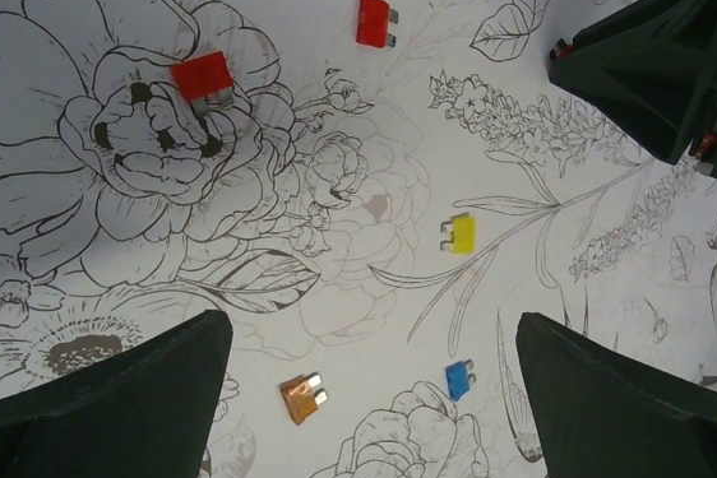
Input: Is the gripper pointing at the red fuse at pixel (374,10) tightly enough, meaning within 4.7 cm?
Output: yes
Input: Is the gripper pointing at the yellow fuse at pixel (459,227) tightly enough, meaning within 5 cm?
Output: no
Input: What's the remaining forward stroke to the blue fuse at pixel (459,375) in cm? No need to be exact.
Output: 5 cm along the approach axis.
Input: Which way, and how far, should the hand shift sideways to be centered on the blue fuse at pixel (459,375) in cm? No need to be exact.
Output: Roughly 5 cm right for the blue fuse at pixel (459,375).
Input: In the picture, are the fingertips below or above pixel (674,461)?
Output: The fingertips appear above pixel (674,461) in the picture.
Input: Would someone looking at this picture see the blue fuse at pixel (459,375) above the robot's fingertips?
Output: No.
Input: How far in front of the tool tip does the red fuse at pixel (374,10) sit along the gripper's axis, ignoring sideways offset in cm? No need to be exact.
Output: Roughly 13 cm ahead of the tips.
